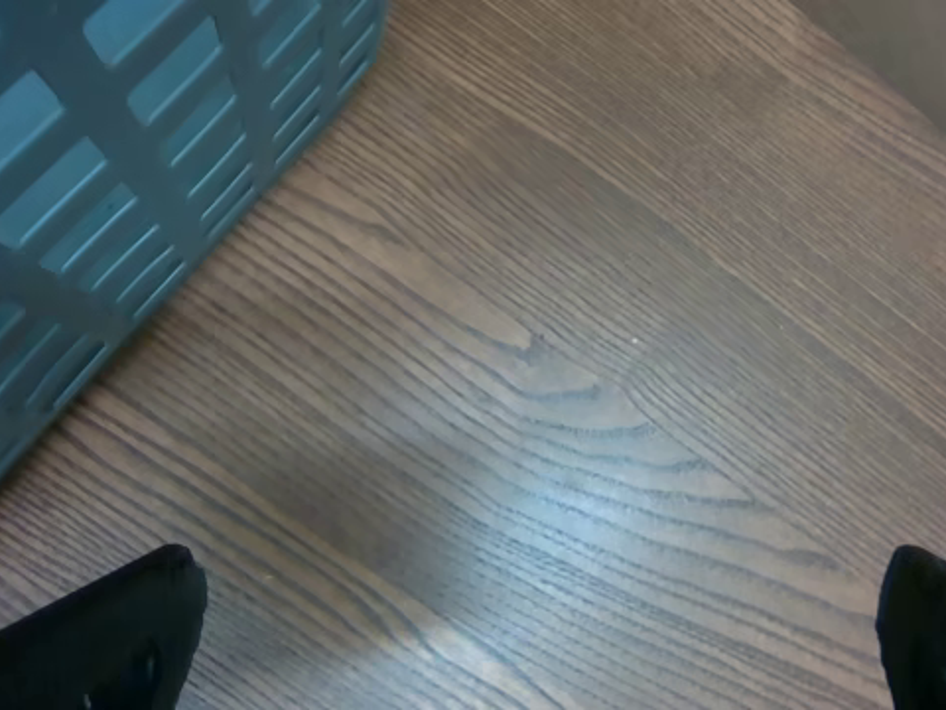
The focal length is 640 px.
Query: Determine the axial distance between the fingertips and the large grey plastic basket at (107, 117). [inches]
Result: 2.5 in
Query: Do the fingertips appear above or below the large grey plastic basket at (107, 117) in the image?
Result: below
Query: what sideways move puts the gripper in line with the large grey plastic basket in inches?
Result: left 3.3 in
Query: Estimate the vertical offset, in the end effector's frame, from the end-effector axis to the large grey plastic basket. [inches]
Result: up 2.3 in
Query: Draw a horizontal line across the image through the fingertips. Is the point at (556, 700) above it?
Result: no
